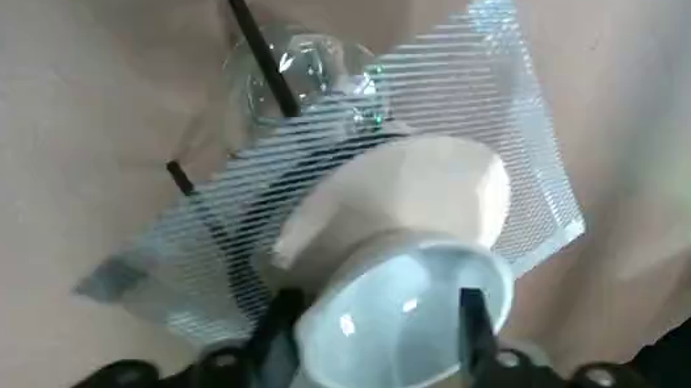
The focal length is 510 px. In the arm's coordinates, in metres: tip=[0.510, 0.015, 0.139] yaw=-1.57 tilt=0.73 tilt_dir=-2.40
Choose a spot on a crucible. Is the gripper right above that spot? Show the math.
Crucible: pixel (402, 268)
Spot straight below the gripper: (381, 310)
Error right in the image ≈ 0.006 m
Error up in the image ≈ 0.017 m
Image right, in the arm's axes = (cos(yaw), sin(yaw)) = (cos(-1.57), sin(-1.57)) = (0.001, -1.000)
Image up, in the arm's axes = (-sin(yaw), cos(yaw)) = (1.000, 0.001)
Move = error right × image right + error up × image up = 0.006 × (0.001, -1.000) + 0.017 × (1.000, 0.001) = (0.017, -0.006) m
Target = tip + move = (0.510, 0.015) + (0.017, -0.006) = (0.527, 0.009) m
Distance to move = √(0.017² + (-0.006)²) = 0.018 m
Lined up (within 0.02 m)? 0.018 < 0.02, so yes
